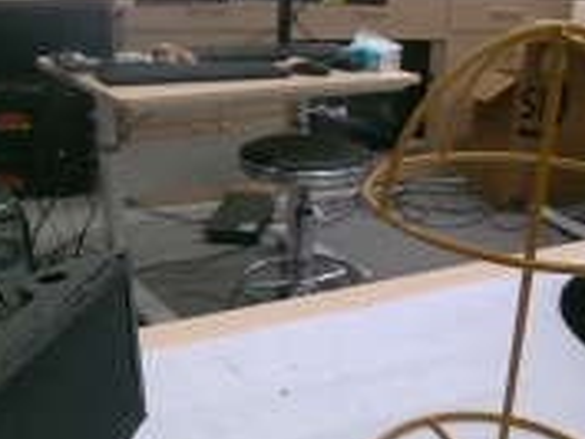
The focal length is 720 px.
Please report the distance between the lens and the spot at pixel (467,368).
0.52 metres.
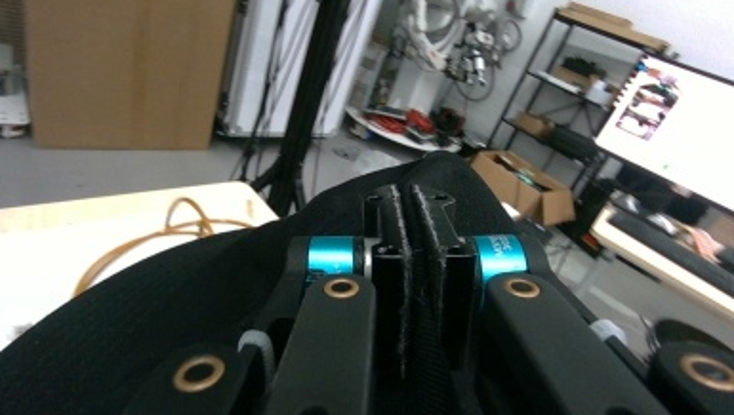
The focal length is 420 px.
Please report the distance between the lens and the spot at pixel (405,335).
0.08 metres.
